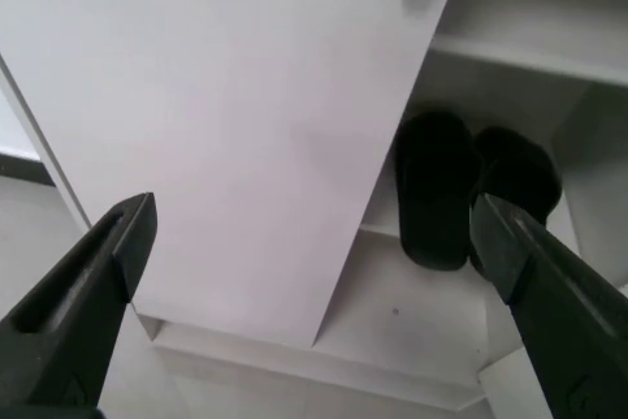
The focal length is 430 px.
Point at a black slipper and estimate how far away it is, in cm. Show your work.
Pixel: (519, 178)
Edge pixels: (477, 153), (561, 194)
Apparent span = sqrt((561 - 477)^2 + (194 - 153)^2) = 93 px
Actual span ≈ 9.3 cm
Depth = focal length * actual span / apparent span = 430 * 9.3 / 93 = 43.0 cm
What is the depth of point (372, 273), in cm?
64.3
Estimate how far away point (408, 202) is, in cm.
44.7
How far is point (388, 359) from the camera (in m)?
0.58
